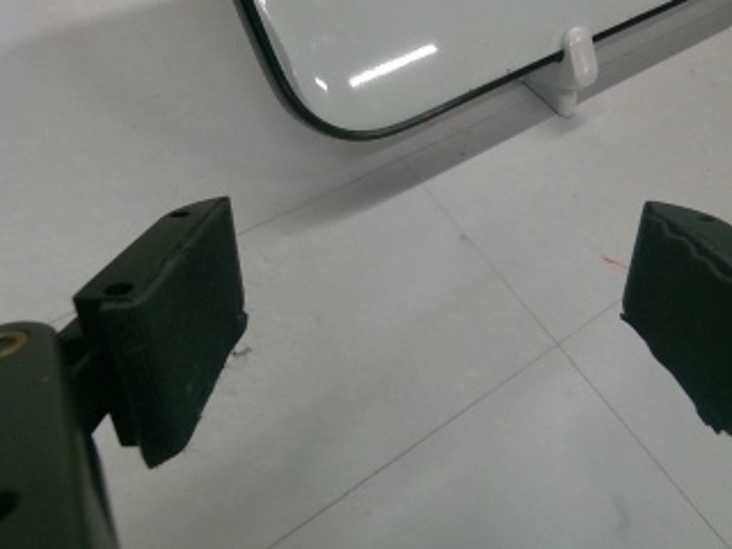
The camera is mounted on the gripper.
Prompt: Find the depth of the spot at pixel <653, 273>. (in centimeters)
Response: 8.8 centimetres.

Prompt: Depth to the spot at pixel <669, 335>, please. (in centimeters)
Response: The spot at pixel <669, 335> sits about 8.5 centimetres away.

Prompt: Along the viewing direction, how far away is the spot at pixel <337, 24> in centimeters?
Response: Estimated at 15.0 centimetres.

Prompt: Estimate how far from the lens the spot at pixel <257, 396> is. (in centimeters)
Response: Depth: 14.9 centimetres.

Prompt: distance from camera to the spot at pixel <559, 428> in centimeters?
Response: That's 14.4 centimetres.

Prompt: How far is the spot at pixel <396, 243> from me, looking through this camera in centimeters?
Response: 17.6 centimetres or so.

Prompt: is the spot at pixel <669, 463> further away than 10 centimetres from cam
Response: yes

